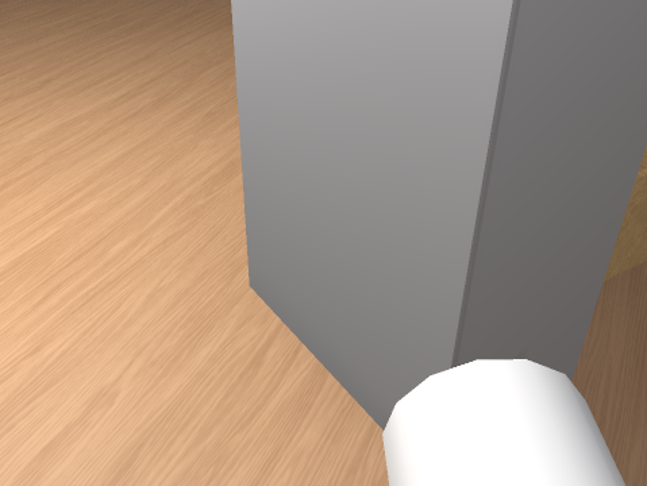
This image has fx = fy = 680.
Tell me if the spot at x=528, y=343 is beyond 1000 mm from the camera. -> No.
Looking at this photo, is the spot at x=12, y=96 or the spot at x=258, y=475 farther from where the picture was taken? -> The spot at x=12, y=96.
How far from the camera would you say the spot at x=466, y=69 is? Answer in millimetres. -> 455 mm.
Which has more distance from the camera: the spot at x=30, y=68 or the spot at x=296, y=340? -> The spot at x=30, y=68.
